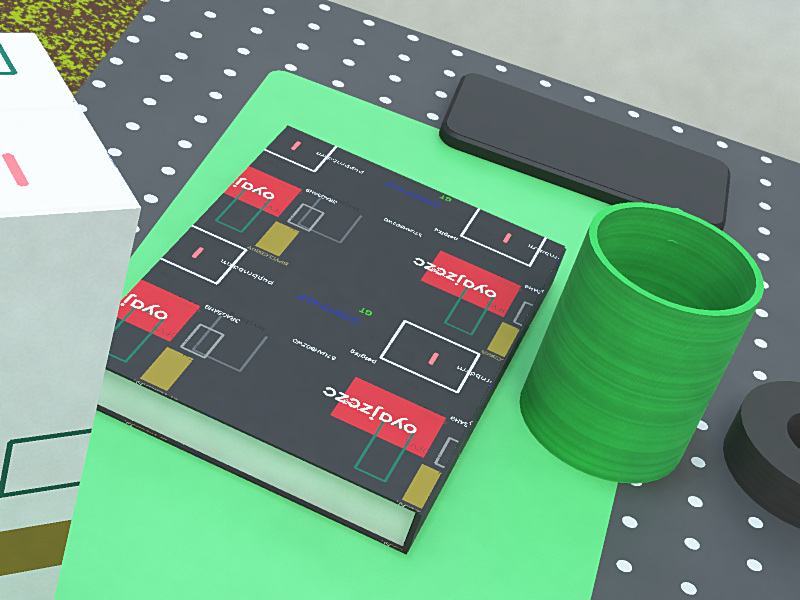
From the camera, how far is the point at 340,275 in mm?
671

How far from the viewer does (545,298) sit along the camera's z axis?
73.4cm

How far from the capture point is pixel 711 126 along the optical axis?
102.2 centimetres

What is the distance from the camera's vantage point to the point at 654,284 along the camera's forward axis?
0.672 meters

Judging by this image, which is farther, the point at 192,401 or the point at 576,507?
the point at 576,507

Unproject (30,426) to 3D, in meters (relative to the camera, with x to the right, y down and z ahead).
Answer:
(-0.082, 0.028, 0.377)

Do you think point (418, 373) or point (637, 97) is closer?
point (418, 373)

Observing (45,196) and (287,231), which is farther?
(287,231)

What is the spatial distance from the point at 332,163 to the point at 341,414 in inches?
6.46

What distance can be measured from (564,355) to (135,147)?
0.222 meters

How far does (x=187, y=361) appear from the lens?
1.982ft

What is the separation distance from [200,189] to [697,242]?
0.699 ft

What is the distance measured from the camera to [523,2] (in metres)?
1.002

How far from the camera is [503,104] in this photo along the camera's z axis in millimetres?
844

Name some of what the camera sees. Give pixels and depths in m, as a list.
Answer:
- phone (582, 150): 0.829 m
- book (329, 334): 0.639 m

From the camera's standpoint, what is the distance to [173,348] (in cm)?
60.8

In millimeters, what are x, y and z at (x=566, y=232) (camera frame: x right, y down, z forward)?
(76, -31, 781)

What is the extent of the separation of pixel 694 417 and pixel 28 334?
342 mm
